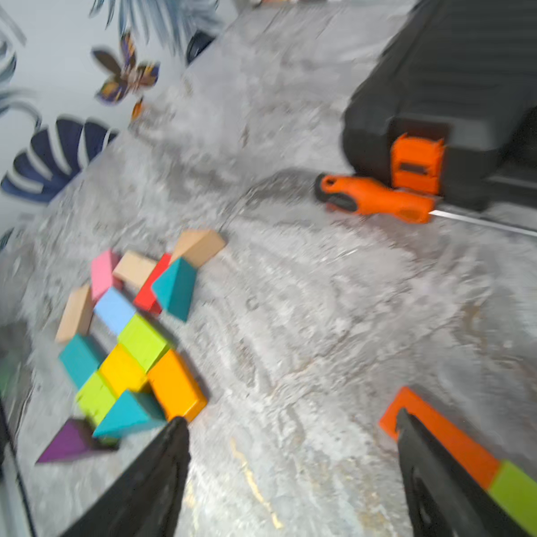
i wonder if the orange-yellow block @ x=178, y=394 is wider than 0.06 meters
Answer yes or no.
no
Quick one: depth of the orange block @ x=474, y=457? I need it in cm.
16.7 centimeters
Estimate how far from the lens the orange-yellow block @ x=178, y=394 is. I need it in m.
0.248 meters
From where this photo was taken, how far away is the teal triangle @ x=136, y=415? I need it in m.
0.236 meters
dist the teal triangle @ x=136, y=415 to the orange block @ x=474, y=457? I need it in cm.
23.5 centimeters
